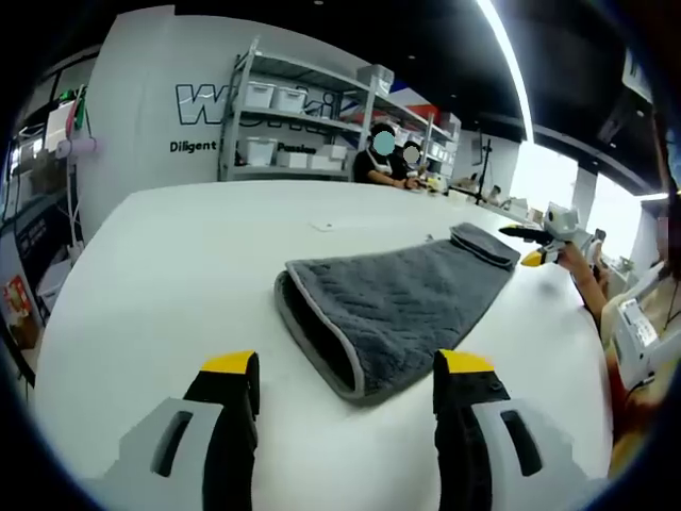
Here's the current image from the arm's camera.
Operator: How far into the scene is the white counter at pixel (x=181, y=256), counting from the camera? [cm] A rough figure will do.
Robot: Roughly 25 cm from the viewpoint.
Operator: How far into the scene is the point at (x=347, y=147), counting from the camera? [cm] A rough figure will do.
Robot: Roughly 310 cm from the viewpoint.
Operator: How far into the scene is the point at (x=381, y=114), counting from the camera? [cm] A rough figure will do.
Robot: Roughly 324 cm from the viewpoint.
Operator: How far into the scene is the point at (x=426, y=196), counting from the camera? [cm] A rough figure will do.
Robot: Roughly 138 cm from the viewpoint.
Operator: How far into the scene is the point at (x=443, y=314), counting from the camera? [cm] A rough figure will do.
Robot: Roughly 21 cm from the viewpoint.
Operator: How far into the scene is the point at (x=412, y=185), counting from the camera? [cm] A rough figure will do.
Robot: Roughly 146 cm from the viewpoint.
